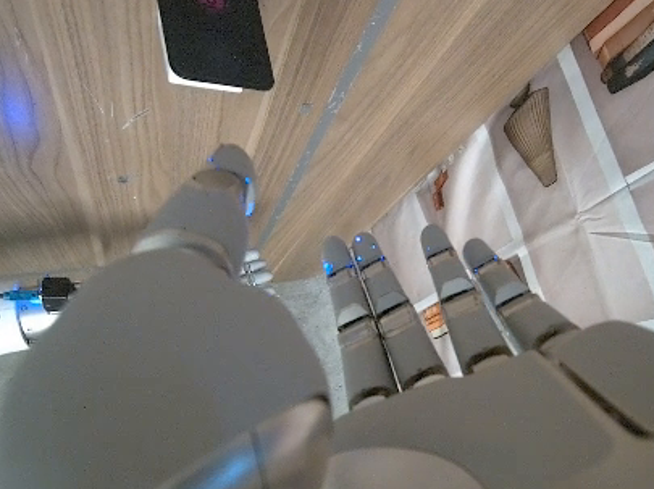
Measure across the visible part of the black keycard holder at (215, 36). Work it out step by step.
Real size: about 6.4 cm
Edge pixels: (163, 41), (265, 41)
Size in pixels = 265 - 163 = 102 px
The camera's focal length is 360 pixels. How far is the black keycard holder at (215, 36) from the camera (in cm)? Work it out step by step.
Distance = focal length * real size / size in pixels = 360 * 6.4 / 102 = 22.6 cm
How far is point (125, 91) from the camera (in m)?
0.323
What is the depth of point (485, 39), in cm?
40.1
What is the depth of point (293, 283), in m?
1.038
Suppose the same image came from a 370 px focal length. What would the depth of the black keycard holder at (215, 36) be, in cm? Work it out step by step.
Distance = focal length * real size / size in pixels = 370 * 6.4 / 102 = 23.2 cm
